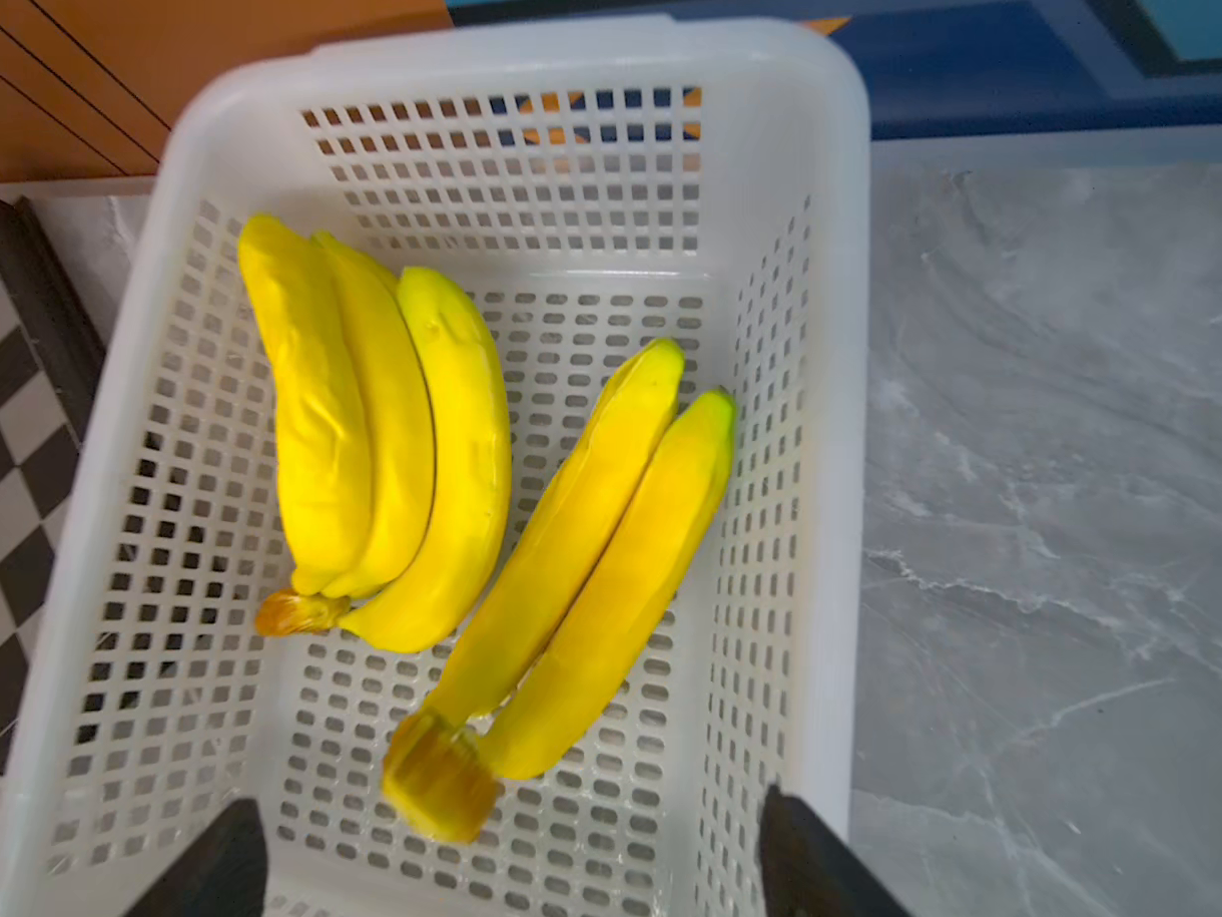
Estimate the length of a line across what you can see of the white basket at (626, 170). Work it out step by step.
Real span: about 26.9 cm
Opposite edges: (66, 520), (860, 556)
Apparent span = sqrt((860 - 66)^2 + (556 - 520)^2) = 795 px
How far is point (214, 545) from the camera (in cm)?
29.5
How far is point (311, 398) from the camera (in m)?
0.241
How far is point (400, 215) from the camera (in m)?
0.324
